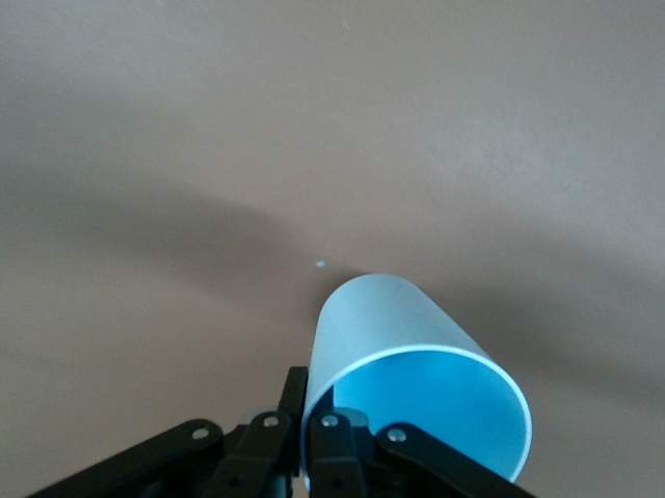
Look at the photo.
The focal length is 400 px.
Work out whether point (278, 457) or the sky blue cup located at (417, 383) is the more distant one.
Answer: The sky blue cup located at (417, 383)
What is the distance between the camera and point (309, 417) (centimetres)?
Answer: ~12.6 centimetres
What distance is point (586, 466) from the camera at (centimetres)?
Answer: ~46.6 centimetres
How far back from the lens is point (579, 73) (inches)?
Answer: ~13.3 inches
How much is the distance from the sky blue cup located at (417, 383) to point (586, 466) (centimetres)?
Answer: ~41.3 centimetres
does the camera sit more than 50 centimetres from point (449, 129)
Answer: No
